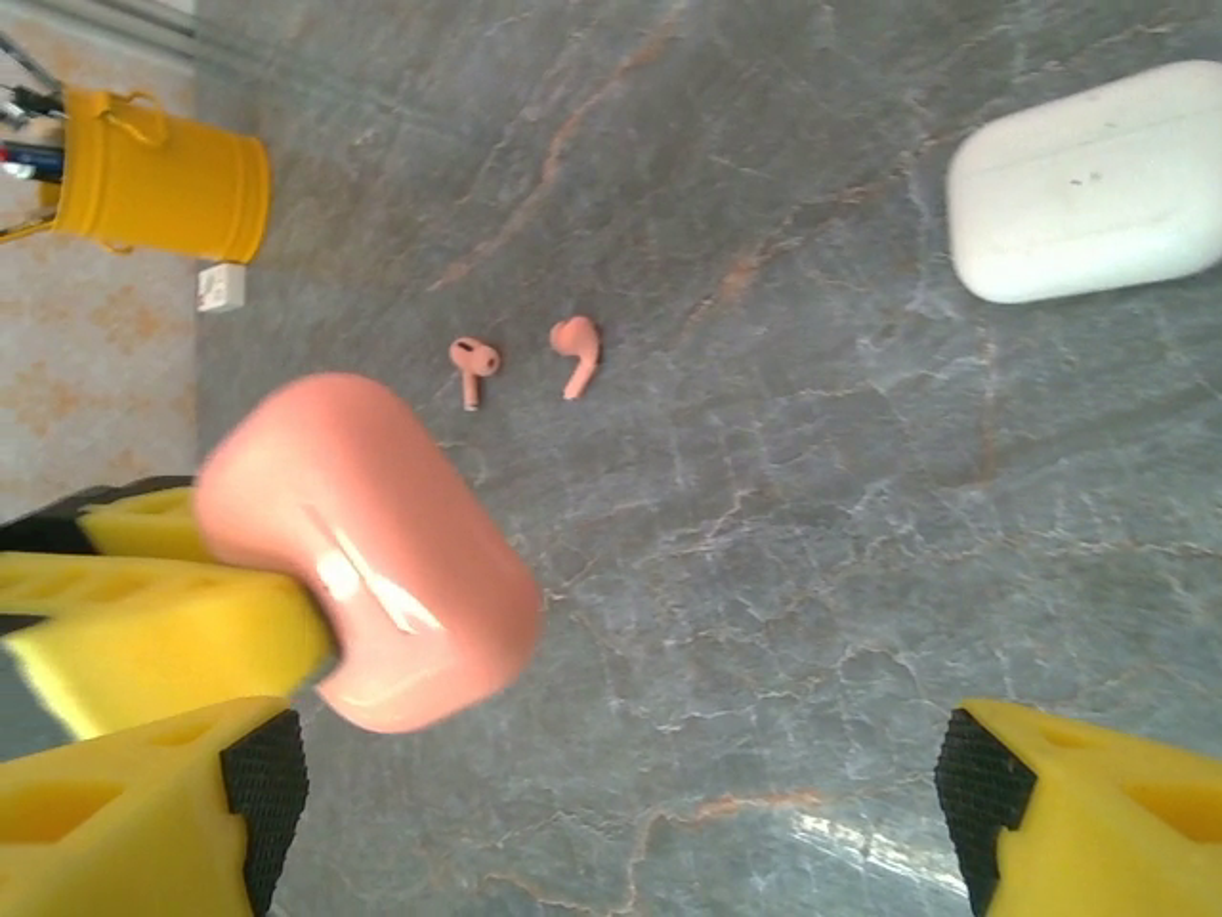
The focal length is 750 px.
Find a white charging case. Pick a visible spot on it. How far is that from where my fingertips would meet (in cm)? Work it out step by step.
Where the fingertips would meet: at (621, 733), depth ~ 9.3 cm
White charging case: at (1089, 191), depth ~ 16.0 cm
Ahead = object depth - fingertip depth = 16.0 - 9.3 = 6.7 cm
Right of the fingertips ~ 10.2 cm
Down from the fingertips ~ -9.2 cm
Straight-line distance = sqrt(ahead**2 + right**2 + down**2) = sqrt(6.7**2 + 10.2**2 + (-9.2)**2) = 15.3 cm
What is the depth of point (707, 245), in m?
0.258
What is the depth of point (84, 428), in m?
0.627
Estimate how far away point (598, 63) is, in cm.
29.4
